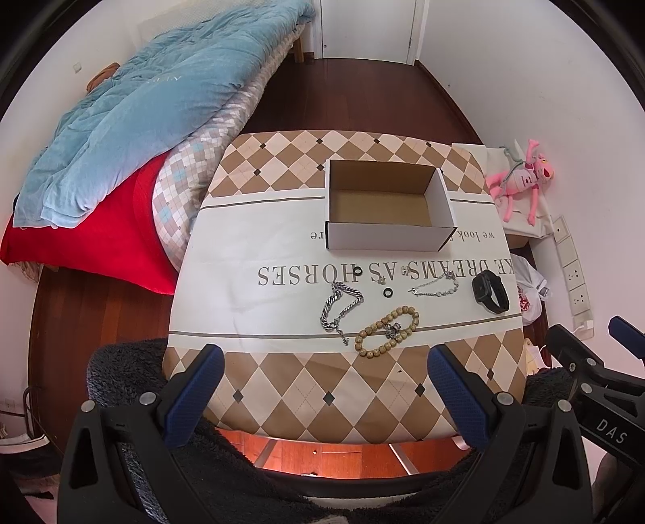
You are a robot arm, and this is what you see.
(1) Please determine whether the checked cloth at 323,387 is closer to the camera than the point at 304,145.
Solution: Yes
